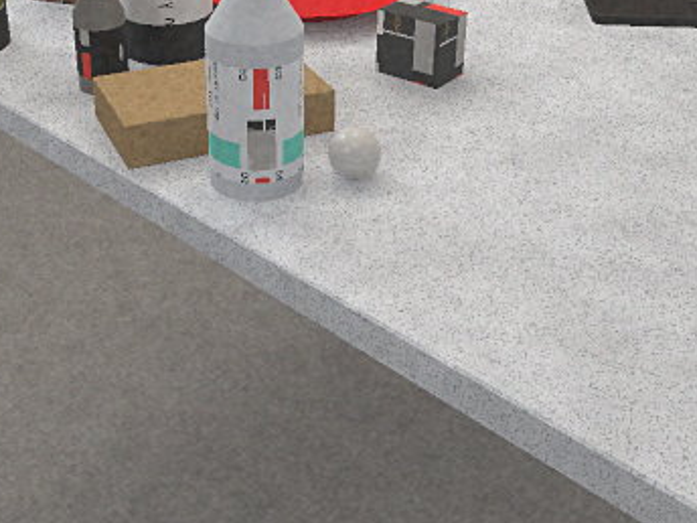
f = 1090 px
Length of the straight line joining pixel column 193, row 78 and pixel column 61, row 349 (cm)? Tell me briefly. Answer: roughly 125.4 cm
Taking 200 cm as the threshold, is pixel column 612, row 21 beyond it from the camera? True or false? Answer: false
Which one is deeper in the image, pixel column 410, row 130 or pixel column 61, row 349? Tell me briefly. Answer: That's pixel column 61, row 349.
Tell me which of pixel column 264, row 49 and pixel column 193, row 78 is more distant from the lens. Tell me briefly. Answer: Pixel column 193, row 78, it's more distant.
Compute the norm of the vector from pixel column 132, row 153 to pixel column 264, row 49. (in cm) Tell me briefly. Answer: I'd say 15.3 cm.
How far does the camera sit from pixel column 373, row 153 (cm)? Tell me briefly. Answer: Roughly 79.2 cm from the viewpoint.
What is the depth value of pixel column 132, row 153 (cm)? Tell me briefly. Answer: It's 81.1 cm away.
